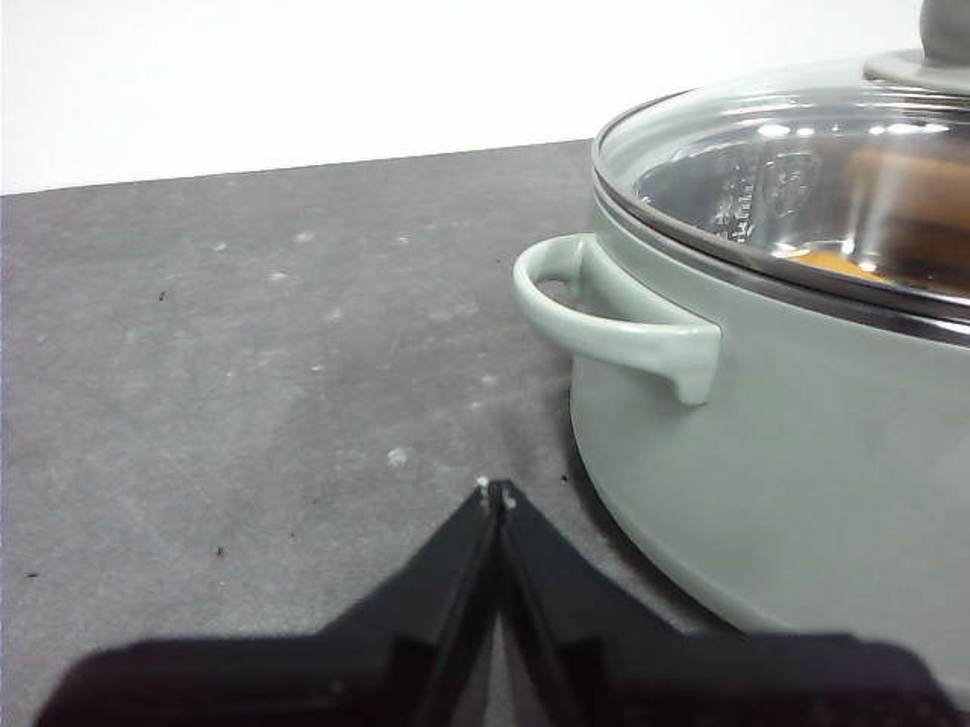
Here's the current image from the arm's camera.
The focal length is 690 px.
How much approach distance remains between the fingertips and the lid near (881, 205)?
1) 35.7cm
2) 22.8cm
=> 2)
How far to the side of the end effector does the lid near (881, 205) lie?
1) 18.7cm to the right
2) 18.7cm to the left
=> 1)
